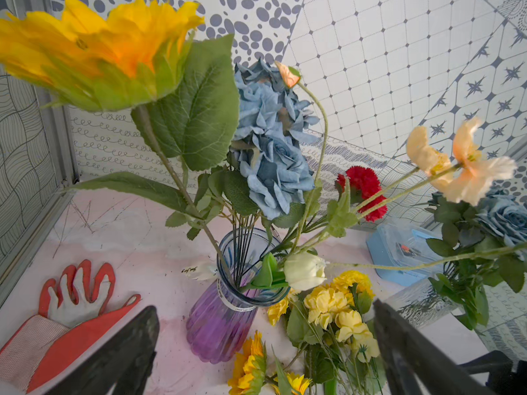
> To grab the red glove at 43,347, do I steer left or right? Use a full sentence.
The lateral correction needed for the red glove at 43,347 is to the left.
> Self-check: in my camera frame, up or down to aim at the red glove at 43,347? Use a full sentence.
In the wrist camera image, pointing straight at the red glove at 43,347 requires the gripper to move down.
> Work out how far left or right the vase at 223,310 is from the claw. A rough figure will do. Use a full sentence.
Taken left-right from the claw, the vase at 223,310 is located 6 centimetres to the left.
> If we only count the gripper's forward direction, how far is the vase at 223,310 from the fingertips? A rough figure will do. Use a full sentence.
Moving straight along its axis, the tool tip reaches the level of the vase at 223,310 after 13 centimetres.
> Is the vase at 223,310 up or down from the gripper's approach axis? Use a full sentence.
In the gripper's frame, the vertical direction toward the vase at 223,310 is down.
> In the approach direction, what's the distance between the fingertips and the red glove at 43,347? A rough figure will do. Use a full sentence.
Projected onto the approach axis, the distance from the fingertips to the red glove at 43,347 comes to 11 centimetres.
